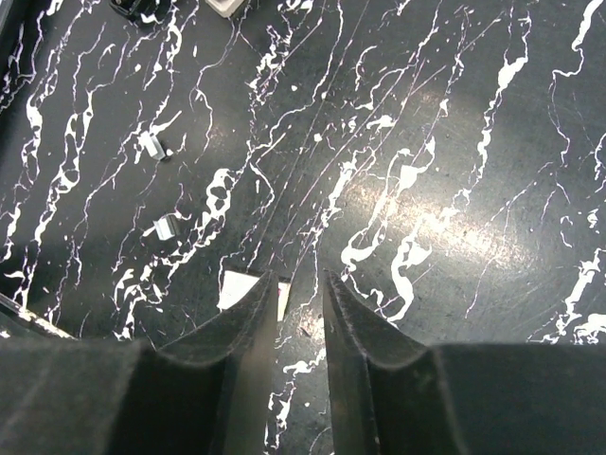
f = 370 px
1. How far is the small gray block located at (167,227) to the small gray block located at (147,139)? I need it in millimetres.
roughly 80mm
